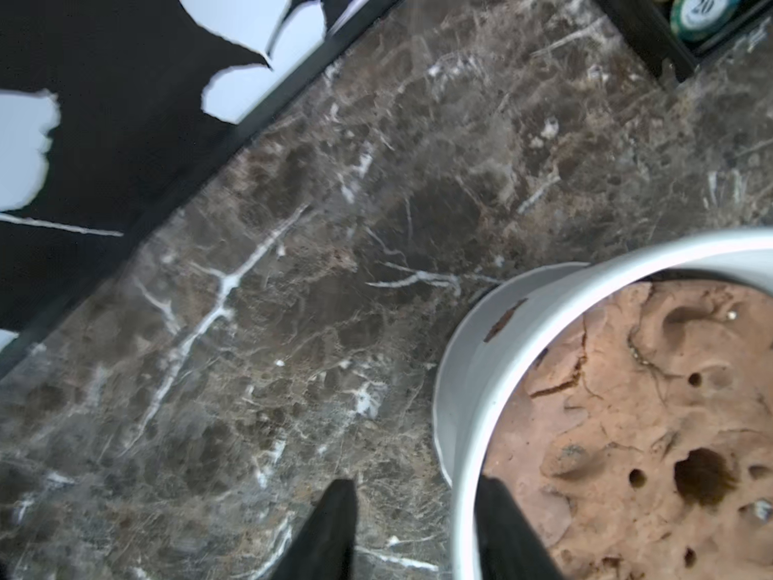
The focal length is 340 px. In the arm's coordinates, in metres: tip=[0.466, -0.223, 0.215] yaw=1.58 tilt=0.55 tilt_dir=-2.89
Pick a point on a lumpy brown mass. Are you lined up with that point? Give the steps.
Lumpy brown mass: pixel (680, 455)
Spot straight below the gripper: (449, 379)
Offset right in the image ≈ 0.109 m
Offset up in the image ≈ -0.012 m
Image right, in the arm's axes = (cos(yaw), sin(yaw)) = (cos(1.58), sin(1.58)) = (-0.009, 1.000)
Image up, in the arm's axes = (-sin(yaw), cos(yaw)) = (-1.000, -0.009)
Move = offset right × image right + offset up × image up = 0.109 × (-0.009, 1.000) + (-0.012) × (-1.000, -0.009) = (0.011, 0.109) m
Goal = tip + move = (0.466, -0.223) + (0.011, 0.109) = (0.477, -0.114) m
Length of the move = √(0.011² + 0.109²) = 0.110 m
Lined up (within 0.02 m)? 0.110 ≥ 0.02, so no
